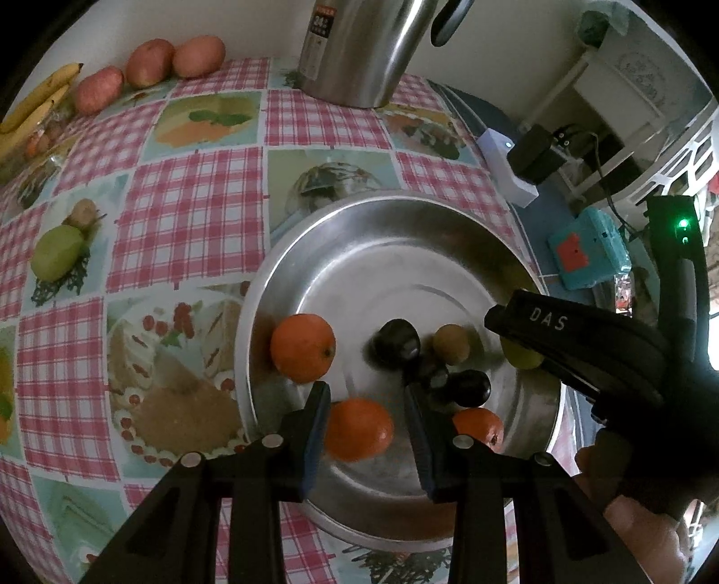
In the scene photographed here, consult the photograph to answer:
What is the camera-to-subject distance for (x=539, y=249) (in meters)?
0.265

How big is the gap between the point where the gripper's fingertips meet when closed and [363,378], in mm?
34

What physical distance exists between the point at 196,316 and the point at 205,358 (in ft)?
0.087

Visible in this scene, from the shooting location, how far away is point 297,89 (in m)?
0.237

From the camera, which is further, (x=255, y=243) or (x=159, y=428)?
(x=255, y=243)

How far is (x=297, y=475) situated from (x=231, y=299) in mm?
120

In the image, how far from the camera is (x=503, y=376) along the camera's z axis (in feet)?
0.638

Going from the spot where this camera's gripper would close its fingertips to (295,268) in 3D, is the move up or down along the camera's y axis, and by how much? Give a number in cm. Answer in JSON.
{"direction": "up", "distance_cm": 6.2}

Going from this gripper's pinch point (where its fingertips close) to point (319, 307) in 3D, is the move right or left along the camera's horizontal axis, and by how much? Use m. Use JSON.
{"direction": "left", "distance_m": 0.027}

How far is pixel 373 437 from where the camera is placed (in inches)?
4.75

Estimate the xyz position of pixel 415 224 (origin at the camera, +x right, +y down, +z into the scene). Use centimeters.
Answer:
(3.7, -6.7, 19.1)

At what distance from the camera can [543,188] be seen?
33.1cm

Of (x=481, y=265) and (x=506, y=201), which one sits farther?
(x=506, y=201)

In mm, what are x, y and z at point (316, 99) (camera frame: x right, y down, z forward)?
(-54, -246, 238)

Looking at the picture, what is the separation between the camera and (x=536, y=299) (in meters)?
0.096

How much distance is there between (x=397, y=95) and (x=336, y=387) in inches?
14.60

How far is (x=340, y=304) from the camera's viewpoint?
6.81 inches

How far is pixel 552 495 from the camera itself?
0.046 meters

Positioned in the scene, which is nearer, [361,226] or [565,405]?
[361,226]

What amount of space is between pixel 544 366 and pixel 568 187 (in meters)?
0.440

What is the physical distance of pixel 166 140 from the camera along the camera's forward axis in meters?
0.166

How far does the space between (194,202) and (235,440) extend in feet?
0.538

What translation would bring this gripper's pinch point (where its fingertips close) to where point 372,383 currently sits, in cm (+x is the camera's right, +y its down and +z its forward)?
(0.5, 0.7, 3.5)

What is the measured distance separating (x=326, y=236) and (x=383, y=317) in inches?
2.52

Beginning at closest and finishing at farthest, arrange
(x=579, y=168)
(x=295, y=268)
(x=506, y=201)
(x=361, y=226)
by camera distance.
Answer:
(x=295, y=268) → (x=361, y=226) → (x=506, y=201) → (x=579, y=168)

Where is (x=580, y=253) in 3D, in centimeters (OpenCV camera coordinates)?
(23.9, -6.9, 23.0)

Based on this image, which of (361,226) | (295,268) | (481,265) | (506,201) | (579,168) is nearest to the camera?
(295,268)
